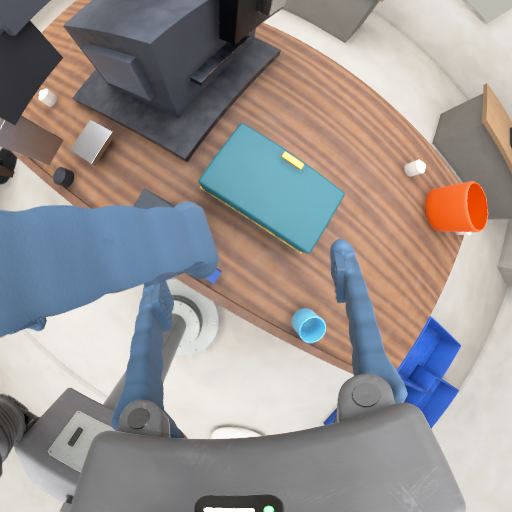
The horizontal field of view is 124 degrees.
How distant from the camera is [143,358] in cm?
9.4

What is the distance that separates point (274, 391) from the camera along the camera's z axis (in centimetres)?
159.9

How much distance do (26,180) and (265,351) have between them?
2378mm

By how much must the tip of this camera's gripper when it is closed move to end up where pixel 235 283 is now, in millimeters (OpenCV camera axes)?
(-56, 69, 529)

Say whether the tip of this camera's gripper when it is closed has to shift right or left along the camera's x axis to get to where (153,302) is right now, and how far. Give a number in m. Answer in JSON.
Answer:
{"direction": "left", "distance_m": 0.059}

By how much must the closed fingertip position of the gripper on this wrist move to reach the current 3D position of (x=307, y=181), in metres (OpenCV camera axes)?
(0.138, -0.205, 0.400)

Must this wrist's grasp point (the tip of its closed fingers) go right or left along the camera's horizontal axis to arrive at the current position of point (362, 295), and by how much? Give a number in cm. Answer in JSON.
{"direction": "right", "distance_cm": 6.0}

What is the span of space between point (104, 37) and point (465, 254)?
115.13 inches

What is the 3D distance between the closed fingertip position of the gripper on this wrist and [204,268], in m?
0.082

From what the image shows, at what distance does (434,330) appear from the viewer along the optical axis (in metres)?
1.724

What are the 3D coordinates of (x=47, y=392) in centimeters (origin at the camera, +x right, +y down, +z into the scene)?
(-202.3, 132.5, 136.5)

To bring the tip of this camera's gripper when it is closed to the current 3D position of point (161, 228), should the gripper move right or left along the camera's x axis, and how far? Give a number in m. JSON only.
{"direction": "left", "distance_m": 0.024}

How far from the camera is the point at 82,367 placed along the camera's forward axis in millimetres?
1403

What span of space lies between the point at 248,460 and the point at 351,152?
854 millimetres

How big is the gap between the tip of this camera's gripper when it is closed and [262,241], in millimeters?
532

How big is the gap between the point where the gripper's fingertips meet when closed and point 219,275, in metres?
0.507

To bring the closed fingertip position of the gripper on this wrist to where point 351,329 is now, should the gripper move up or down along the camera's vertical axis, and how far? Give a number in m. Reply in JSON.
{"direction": "down", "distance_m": 0.022}

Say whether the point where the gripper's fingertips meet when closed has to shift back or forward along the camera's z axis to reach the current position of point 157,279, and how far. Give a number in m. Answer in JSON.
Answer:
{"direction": "back", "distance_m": 0.104}

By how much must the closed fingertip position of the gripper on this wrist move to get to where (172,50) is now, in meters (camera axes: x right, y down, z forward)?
(-0.171, -0.449, 0.166)

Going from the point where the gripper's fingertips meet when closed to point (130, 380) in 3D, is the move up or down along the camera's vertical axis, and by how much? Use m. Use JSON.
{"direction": "down", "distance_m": 0.039}
